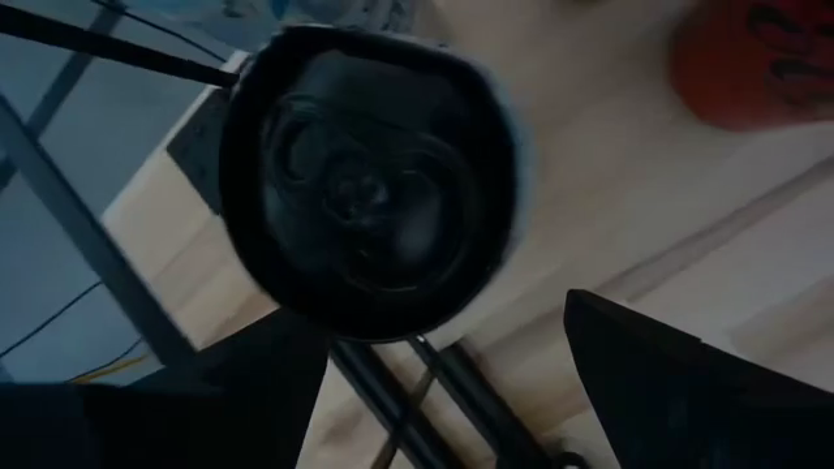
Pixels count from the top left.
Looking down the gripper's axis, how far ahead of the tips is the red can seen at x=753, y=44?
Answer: To be level with the red can seen at x=753, y=44, the gripper must still advance 3.1cm.
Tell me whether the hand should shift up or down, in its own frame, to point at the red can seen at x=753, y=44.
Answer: In the gripper frame, the vertical direction toward the red can seen at x=753, y=44 is up.
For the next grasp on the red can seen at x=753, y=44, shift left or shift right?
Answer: To line up with the red can seen at x=753, y=44, the gripper must shift right.
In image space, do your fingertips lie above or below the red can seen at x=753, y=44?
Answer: The fingertips appear below the red can seen at x=753, y=44 in the picture.
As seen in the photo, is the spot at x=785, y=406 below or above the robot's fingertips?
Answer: In the photo, the spot at x=785, y=406 is below the robot's fingertips.
